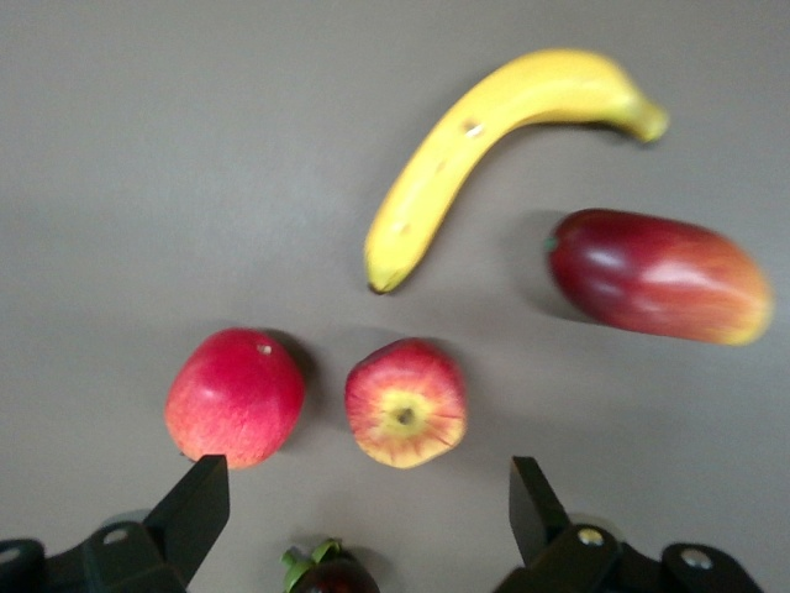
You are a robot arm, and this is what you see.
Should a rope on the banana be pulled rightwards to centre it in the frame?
No
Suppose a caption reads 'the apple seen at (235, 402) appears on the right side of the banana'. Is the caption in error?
Yes
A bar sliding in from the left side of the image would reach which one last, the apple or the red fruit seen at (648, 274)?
The red fruit
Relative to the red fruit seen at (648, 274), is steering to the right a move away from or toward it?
Toward
